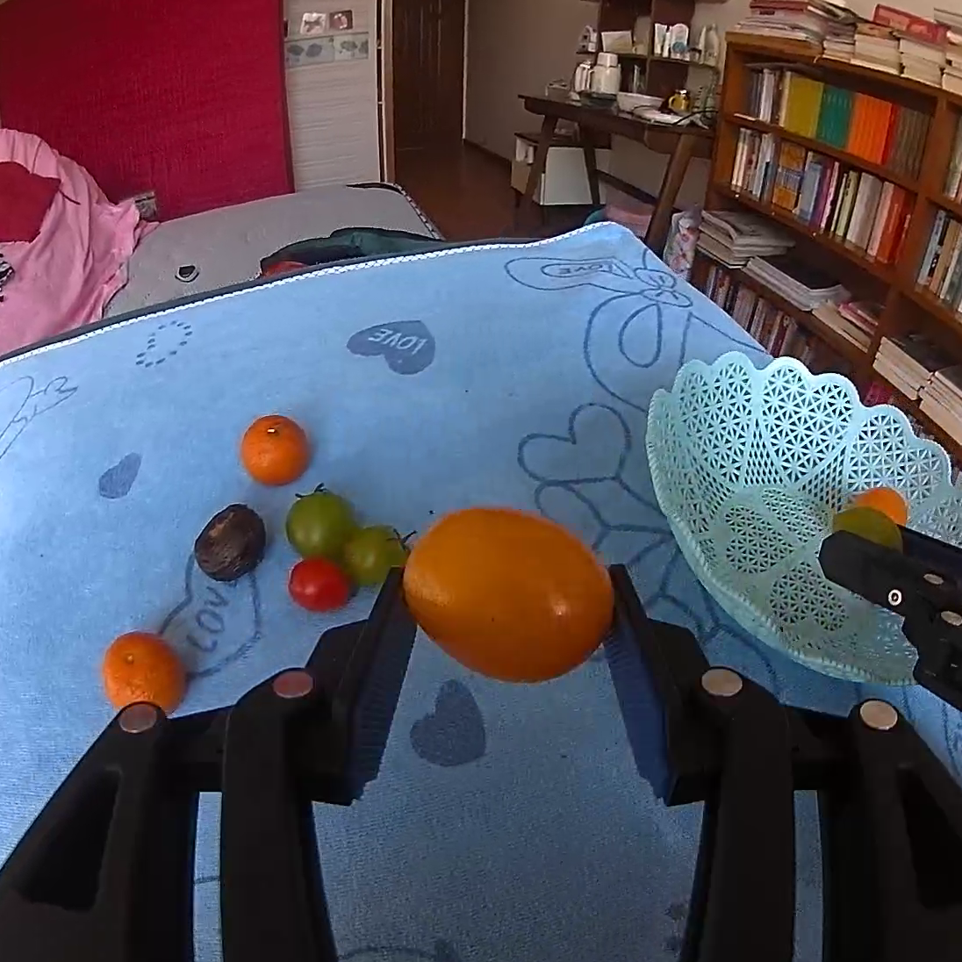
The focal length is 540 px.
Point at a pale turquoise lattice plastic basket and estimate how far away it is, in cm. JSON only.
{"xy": [759, 478], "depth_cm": 30.1}
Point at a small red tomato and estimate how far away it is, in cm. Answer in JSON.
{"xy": [319, 583], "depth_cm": 22.2}
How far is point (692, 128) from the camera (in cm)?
154.2
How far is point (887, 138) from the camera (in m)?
1.007
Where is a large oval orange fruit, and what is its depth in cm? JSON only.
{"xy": [507, 592], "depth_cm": 10.0}
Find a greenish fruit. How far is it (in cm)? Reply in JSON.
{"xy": [869, 525], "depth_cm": 16.3}
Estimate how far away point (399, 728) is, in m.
0.197
